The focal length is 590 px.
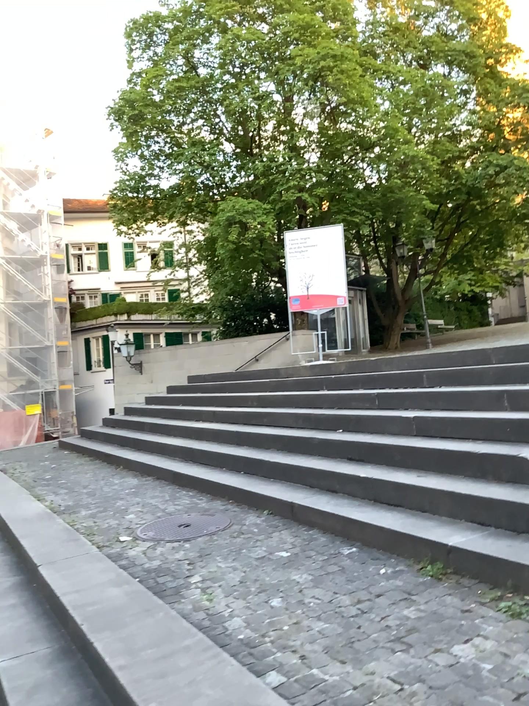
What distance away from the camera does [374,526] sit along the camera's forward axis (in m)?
3.14

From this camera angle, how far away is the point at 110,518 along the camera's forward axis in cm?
418

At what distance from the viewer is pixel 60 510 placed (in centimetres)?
453

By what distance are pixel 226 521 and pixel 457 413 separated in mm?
1729

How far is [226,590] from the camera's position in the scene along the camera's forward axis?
2688 millimetres

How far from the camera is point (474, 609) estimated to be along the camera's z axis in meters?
2.27

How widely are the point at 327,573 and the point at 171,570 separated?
32.2 inches

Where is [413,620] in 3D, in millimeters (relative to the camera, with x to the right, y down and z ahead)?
(567, 1040, 2219)

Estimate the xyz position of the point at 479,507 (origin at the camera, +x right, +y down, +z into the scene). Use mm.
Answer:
(1089, 816, 2957)

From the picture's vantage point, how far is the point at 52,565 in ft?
10.9

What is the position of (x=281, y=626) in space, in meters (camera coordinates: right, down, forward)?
(0.07, 1.08, 2.26)

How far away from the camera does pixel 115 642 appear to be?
7.36 ft

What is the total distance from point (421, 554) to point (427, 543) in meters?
0.07

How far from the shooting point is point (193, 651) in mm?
2109

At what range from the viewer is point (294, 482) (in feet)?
14.1
